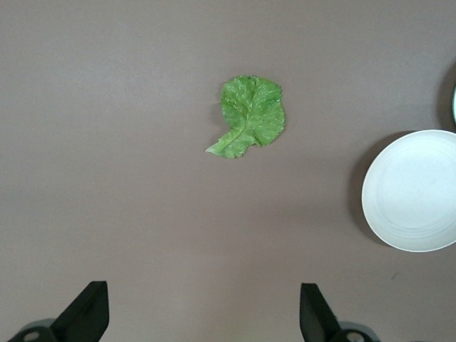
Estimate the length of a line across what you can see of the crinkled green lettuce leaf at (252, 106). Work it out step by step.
Actual size ~ 14.3 cm
Endpoints: (240, 155), (260, 78)
Size in pixels = sqrt((260 - 240)**2 + (155 - 78)**2) = 80 px
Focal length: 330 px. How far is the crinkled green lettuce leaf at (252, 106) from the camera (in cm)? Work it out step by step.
Depth = focal length * actual size / size in pixels = 330 * 14.3 / 80 = 59.0 cm
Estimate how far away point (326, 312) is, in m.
0.123
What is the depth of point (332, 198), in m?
0.617
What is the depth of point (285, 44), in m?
0.568
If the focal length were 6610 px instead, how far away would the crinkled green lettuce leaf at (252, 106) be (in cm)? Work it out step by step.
Depth = focal length * actual size / size in pixels = 6610 * 14.3 / 80 = 1181.5 cm
